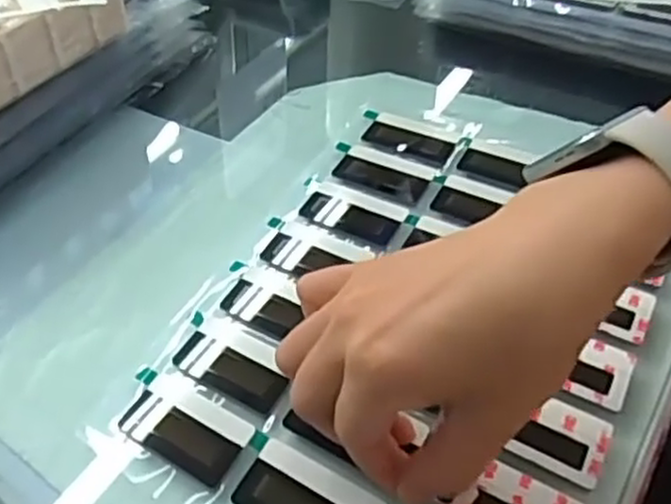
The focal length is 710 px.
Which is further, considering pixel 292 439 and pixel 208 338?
pixel 208 338

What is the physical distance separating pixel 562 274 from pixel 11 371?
255 millimetres

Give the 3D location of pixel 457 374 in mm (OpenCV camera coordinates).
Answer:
(37, 39, 255)

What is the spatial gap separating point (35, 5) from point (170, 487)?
0.28 meters

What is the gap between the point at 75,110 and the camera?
45.8 centimetres

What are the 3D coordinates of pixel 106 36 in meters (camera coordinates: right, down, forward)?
(-0.156, -0.148, 0.462)

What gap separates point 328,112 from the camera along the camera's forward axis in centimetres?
49.2

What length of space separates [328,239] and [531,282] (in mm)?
163

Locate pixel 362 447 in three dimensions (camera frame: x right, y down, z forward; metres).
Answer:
(0.008, 0.072, 0.282)

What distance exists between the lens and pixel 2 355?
34.8cm

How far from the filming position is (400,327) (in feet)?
0.85

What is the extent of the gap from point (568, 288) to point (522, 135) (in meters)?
0.24

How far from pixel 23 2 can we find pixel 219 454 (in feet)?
0.92

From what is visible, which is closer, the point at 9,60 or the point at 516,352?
the point at 516,352

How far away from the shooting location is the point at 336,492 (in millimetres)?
308

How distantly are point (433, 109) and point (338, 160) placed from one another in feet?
0.29

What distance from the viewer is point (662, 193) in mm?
272

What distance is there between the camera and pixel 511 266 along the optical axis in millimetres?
263

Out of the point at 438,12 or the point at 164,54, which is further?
the point at 438,12

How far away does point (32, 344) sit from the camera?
0.35 metres

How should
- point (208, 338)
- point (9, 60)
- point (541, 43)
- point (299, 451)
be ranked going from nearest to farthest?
1. point (299, 451)
2. point (208, 338)
3. point (9, 60)
4. point (541, 43)

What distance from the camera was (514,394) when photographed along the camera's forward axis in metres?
0.26

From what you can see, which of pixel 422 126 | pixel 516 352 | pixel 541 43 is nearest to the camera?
pixel 516 352
